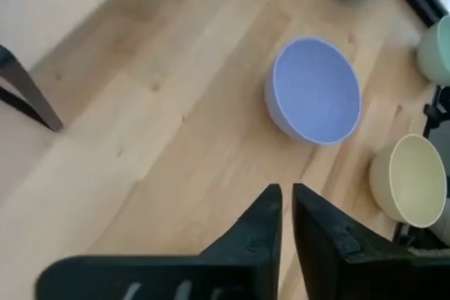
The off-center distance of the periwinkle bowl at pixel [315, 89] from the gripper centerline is 69 mm to the right.
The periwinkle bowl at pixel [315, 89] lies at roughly 442 mm from the camera.
